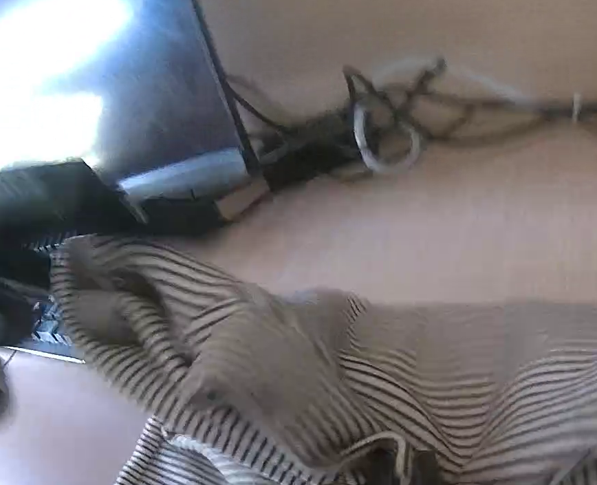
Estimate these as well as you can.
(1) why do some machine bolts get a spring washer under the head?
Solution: It is meant to help keep the bolt from working loose under vibration.
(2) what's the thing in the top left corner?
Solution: A dark, glossy screen
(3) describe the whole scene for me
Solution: A striped cloth lies bunched up across the lower part of a light brown surface. At the upper left is a dark, glossy screen with bright reflections, and tangled cables run along the top toward the right. The image is somewhat blurry.
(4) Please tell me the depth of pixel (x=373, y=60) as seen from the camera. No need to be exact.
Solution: The camera's distance to pixel (x=373, y=60) comes out to 19 in.
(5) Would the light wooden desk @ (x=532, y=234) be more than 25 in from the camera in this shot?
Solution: No.
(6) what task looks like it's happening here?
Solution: Possibly handling or folding striped fabric
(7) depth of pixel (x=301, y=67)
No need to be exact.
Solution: From the look of it, pixel (x=301, y=67) is 21 in from the camera.
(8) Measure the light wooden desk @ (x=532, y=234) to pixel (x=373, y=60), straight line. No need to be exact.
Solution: Measured in 3D, the distance from the light wooden desk @ (x=532, y=234) to pixel (x=373, y=60) is 10 in.
